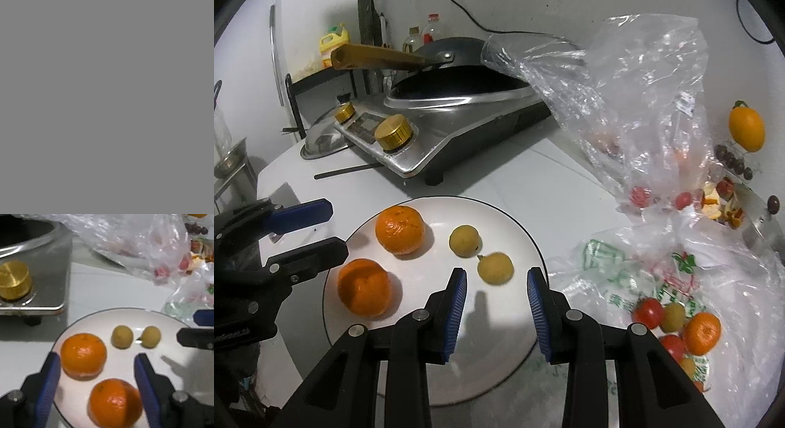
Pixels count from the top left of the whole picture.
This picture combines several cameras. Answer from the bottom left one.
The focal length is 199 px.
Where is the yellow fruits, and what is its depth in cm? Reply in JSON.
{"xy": [121, 337], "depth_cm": 21.8}
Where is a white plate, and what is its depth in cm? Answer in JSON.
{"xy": [194, 374], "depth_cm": 19.2}
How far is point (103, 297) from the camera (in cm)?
33.0
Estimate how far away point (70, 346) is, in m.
0.177
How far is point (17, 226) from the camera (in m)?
0.321
